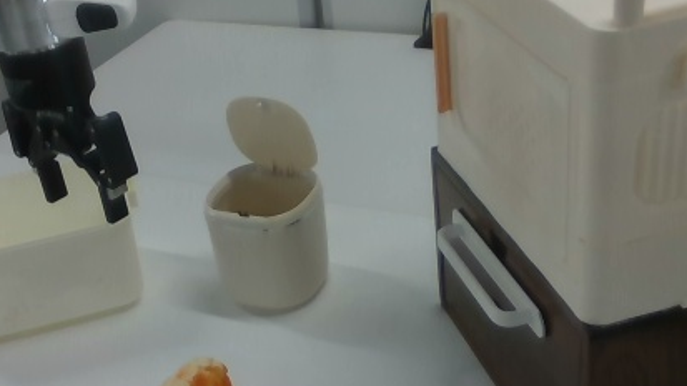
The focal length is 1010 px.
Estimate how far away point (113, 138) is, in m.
0.861
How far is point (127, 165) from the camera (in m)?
0.878
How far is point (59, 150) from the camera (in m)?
0.906
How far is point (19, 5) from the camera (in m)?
0.803
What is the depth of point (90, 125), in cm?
84.9
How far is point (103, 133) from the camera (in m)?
0.851
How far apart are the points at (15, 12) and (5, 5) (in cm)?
0.9
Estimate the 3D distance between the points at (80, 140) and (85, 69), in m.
0.062
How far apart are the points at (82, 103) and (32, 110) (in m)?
0.042
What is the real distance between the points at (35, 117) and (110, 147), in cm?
9.5
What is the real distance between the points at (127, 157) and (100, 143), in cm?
2.9
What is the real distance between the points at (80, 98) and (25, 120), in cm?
9.5
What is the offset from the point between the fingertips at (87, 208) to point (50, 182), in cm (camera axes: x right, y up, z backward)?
-3.8, 2.6, -1.5
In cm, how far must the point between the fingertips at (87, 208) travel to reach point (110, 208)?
5.3
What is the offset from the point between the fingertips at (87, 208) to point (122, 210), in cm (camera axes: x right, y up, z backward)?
3.9, -0.3, 4.0
